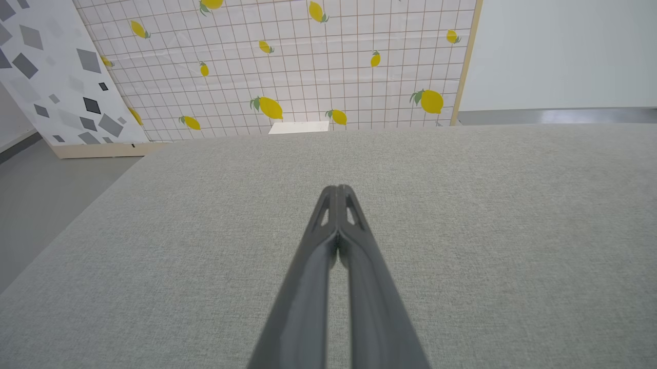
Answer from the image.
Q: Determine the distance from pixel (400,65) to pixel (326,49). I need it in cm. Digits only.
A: 25.0
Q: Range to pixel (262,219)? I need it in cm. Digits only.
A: 28.4
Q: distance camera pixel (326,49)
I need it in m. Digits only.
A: 0.815
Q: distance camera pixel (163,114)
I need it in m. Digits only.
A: 1.011
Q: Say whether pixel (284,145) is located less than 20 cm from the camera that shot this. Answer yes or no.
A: no
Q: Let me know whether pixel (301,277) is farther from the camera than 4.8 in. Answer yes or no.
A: no
